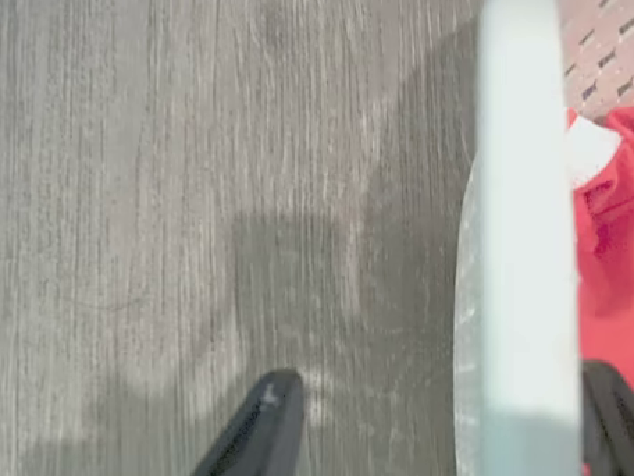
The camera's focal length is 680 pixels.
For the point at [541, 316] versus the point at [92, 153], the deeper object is the point at [92, 153].
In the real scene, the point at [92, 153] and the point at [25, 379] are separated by 76 mm, point to point.
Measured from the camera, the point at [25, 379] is 234 mm away.
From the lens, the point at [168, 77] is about 252 mm away.
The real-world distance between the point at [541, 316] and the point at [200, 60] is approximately 210 mm.
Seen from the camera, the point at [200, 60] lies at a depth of 253 mm.
